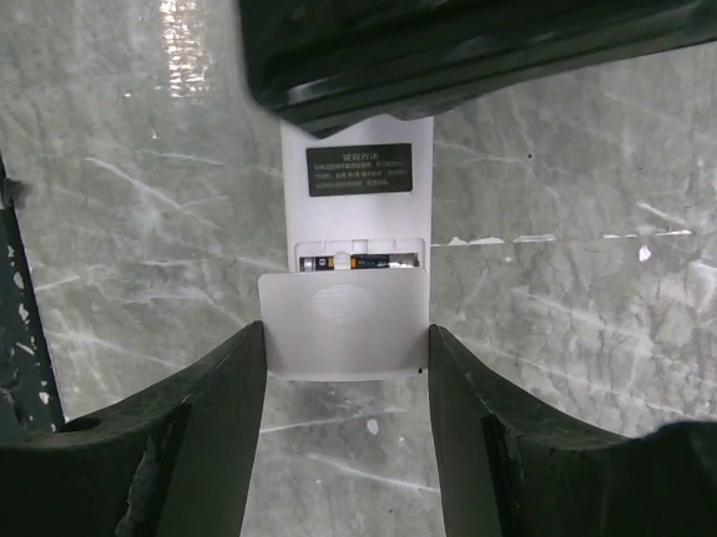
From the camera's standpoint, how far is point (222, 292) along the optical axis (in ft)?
0.658

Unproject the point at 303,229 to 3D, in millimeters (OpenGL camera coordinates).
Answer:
(-20, 14, -178)

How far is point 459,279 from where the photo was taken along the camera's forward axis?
0.208 m

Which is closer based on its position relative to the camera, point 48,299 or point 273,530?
point 48,299

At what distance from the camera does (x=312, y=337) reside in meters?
0.143

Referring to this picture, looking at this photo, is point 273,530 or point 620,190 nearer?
point 620,190

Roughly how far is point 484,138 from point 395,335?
9.5cm

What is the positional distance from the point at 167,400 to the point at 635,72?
0.662ft

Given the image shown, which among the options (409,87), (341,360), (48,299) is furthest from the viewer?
(48,299)

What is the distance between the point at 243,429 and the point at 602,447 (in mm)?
97

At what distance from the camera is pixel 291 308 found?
0.142 metres

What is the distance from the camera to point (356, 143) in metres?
0.171

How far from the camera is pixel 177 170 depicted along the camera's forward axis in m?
0.186

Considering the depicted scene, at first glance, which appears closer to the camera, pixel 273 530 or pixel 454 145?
pixel 454 145

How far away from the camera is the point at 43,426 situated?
0.687 ft

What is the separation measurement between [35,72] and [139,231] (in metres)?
0.064

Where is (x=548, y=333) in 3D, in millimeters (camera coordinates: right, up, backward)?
(85, -29, -218)

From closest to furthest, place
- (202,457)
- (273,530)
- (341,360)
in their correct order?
(202,457), (341,360), (273,530)

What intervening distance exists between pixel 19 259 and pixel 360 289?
5.59 inches

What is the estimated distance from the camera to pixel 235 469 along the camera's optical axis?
4.45 inches

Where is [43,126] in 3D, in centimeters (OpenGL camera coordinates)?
(-11.4, 5.2, -17.8)

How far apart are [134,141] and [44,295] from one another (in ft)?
0.239

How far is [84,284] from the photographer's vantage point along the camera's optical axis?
19.5 cm
